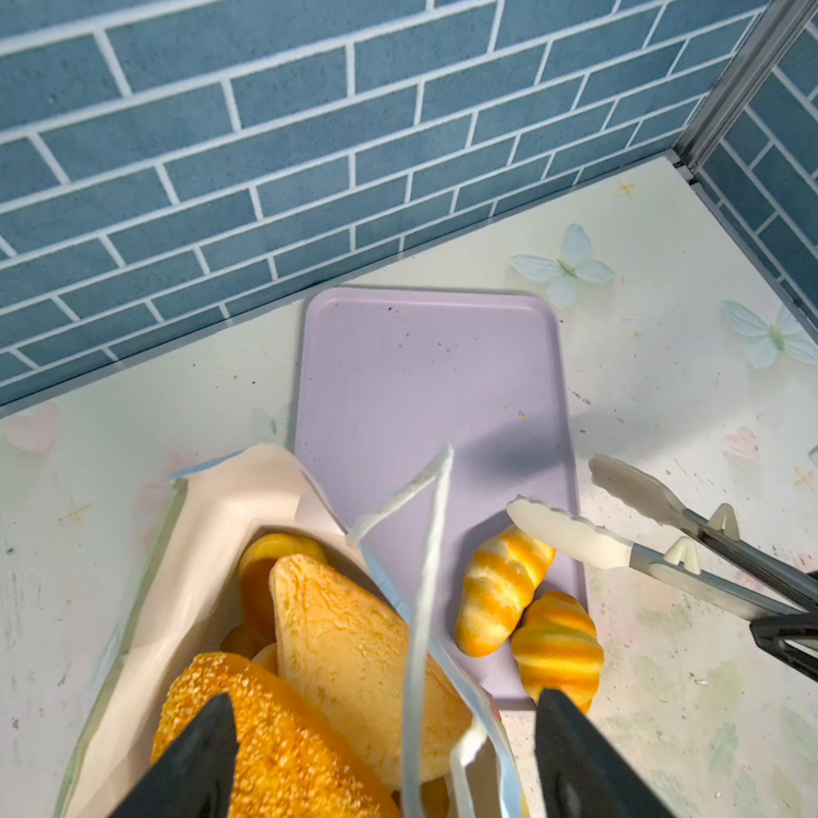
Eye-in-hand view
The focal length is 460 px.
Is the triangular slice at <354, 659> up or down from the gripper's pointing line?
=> down
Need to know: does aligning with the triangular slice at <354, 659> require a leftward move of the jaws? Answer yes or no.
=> yes
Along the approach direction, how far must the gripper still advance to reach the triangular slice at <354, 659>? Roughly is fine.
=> 93 mm
